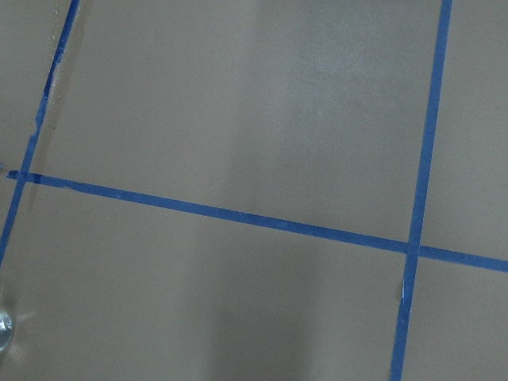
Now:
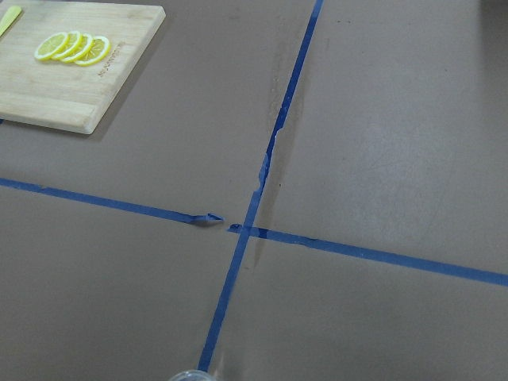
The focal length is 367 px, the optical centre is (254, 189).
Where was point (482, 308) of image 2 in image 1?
[207, 240]
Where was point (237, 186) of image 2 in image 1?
[16, 131]
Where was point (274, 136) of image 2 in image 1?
[52, 73]
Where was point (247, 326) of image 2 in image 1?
[21, 263]
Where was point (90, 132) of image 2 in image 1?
out of view
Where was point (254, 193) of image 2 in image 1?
[31, 137]
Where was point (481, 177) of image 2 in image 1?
[233, 116]
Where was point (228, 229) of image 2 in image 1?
[7, 176]
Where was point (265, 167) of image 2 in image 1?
[42, 108]
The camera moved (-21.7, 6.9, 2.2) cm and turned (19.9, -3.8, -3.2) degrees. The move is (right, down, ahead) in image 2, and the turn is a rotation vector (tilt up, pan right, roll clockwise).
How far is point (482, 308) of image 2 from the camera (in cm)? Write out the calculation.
In image 1: (207, 240)
Lens distortion: small
Without the rotation = (207, 240) rotated by (-19.9, 3.8, 3.2) degrees = (221, 379)
Disparity in x = 221 - 482 = -261 px
Pixels from centre = 221 - 254 = -33 px
Depth = (focal length * move right - pixels from centre * move ahead) / disparity = (367 * (-21.7) - (-33) * 2.2) / (-261) = (-7963.9 - (-72.6)) / (-261) = -7891.3 / (-261) = 30.2 cm
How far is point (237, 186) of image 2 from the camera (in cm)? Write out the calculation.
In image 1: (16, 131)
Lens distortion: small
Without the rotation = (16, 131) rotated by (-19.9, 3.8, 3.2) degrees = (49, 247)
Disparity in x = 49 - 237 = -188 px
Pixels from centre = 49 - 254 = -205 px
Depth = (focal length * move right - pixels from centre * move ahead) / disparity = (367 * (-21.7) - (-205) * 2.2) / (-188) = (-7963.9 - (-451)) / (-188) = -7512.9 / (-188) = 40.0 cm
